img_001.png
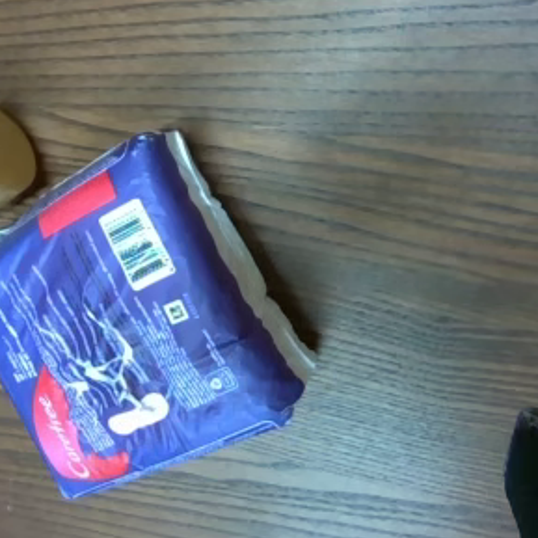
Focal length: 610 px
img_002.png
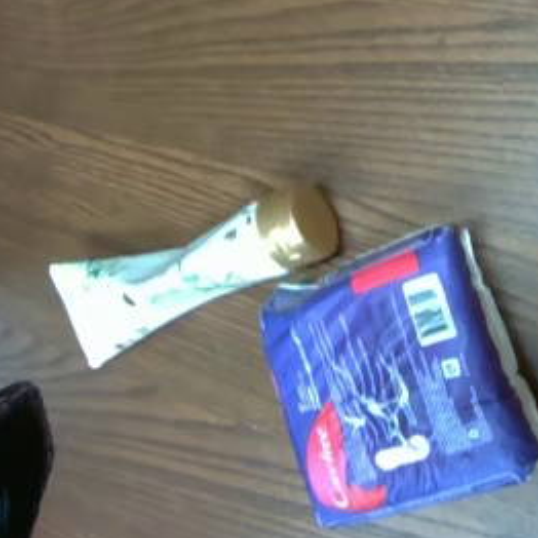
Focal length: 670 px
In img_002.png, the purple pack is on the right.
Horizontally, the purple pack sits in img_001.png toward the left.
